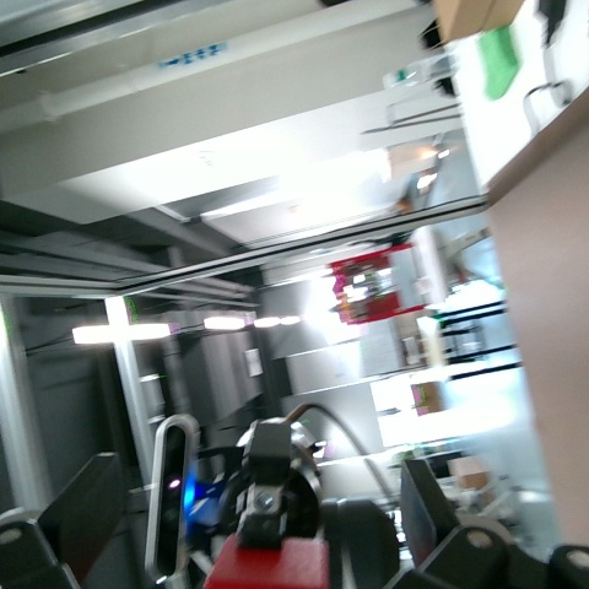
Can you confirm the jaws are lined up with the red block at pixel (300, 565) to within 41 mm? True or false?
false

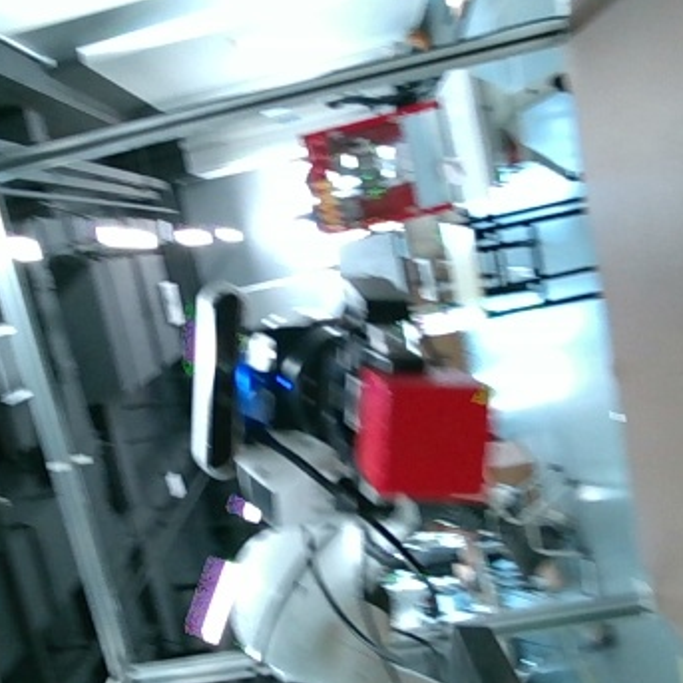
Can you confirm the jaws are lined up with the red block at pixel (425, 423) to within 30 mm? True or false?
false

